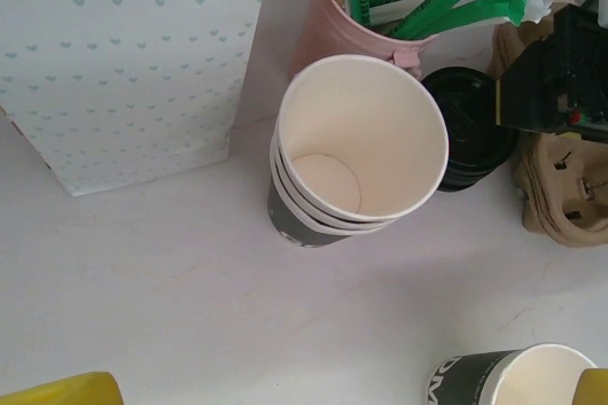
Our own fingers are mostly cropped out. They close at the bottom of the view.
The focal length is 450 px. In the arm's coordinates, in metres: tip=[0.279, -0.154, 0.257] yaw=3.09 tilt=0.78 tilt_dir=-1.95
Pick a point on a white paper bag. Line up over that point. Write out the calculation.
White paper bag: pixel (121, 55)
Going straight down, the gripper lands at: (242, 366)
Offset right in the image ≈ -0.070 m
Offset up in the image ≈ 0.128 m
Image right, in the arm's axes = (cos(yaw), sin(yaw)) = (cos(3.09), sin(3.09)) = (-0.999, 0.052)
Image up, in the arm's axes = (-sin(yaw), cos(yaw)) = (-0.052, -0.999)
Move = offset right × image right + offset up × image up = -0.070 × (-0.999, 0.052) + 0.128 × (-0.052, -0.999) = (0.063, -0.132) m
New position = tip + move = (0.279, -0.154) + (0.063, -0.132) = (0.342, -0.286) m
Length of the move = √(0.063² + (-0.132)²) = 0.146 m
Lined up before the move (within 0.02 m)? 0.146 ≥ 0.02, so no
